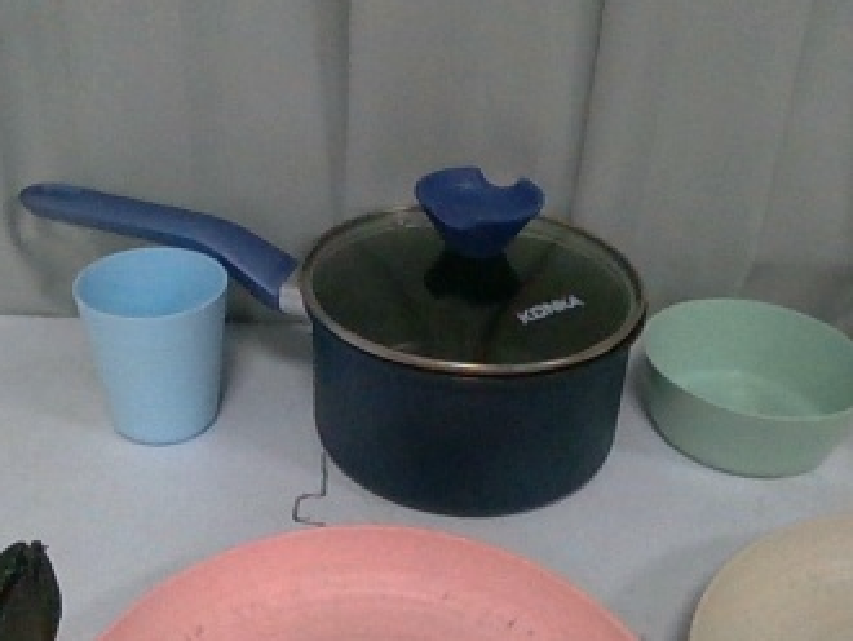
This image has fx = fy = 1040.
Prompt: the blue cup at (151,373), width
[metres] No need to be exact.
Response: 0.06 m

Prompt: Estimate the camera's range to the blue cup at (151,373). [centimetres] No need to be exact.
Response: 51 cm

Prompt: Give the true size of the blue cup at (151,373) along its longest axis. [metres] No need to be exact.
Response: 0.10 m

